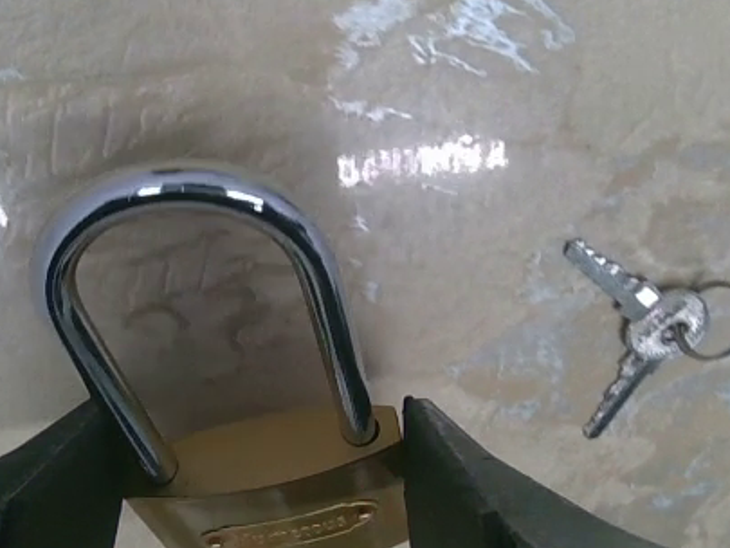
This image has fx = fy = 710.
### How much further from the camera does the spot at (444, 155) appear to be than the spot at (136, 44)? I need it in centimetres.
2.4 centimetres.

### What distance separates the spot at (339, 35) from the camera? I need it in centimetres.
12.5 centimetres.

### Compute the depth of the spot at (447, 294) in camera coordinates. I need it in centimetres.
15.7 centimetres.

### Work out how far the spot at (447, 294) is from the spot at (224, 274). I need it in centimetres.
4.9 centimetres.

